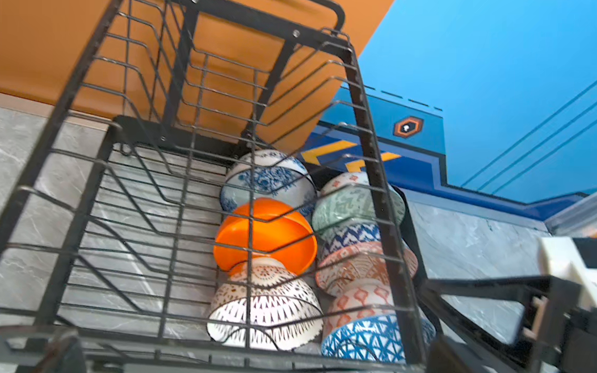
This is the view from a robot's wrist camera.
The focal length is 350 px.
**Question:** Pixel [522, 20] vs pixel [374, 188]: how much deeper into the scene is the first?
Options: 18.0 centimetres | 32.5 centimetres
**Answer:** 18.0 centimetres

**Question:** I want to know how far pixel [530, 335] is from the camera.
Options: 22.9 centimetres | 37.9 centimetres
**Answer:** 22.9 centimetres

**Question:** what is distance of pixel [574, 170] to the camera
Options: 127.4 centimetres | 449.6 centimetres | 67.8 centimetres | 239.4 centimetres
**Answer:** 67.8 centimetres

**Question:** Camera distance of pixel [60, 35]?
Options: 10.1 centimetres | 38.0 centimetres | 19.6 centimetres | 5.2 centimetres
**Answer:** 38.0 centimetres

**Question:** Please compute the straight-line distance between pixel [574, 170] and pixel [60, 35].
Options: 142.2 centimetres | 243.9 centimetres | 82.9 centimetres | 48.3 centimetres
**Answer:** 82.9 centimetres

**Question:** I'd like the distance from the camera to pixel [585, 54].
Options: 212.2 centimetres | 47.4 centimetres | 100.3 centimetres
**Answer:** 47.4 centimetres

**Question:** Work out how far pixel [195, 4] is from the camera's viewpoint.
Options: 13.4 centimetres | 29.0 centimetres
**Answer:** 29.0 centimetres

